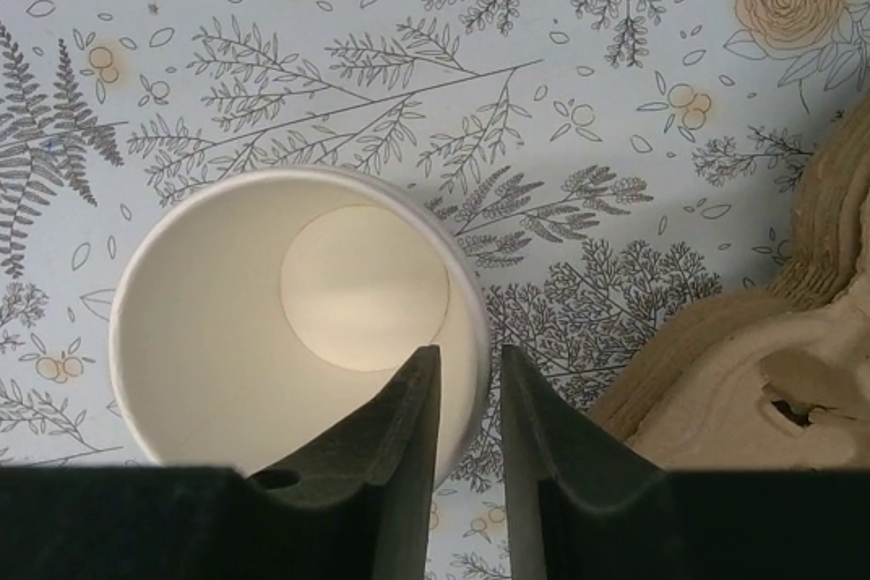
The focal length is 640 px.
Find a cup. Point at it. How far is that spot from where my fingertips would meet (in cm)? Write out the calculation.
Where the fingertips would meet: pixel (468, 360), depth ≈ 14.9 cm
Cup: pixel (276, 296), depth ≈ 22.3 cm
Ahead = object depth - fingertip depth = 22.3 - 14.9 = 7.4 cm
Right of the fingertips ≈ -6.8 cm
Down from the fingertips ≈ -1.3 cm
Total distance = √(ahead² + right² + down²) = √(7.4² + (-6.8)² + (-1.3)²) = 10.1 cm
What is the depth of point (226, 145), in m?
0.240
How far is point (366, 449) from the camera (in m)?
0.087
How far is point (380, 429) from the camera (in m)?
0.094
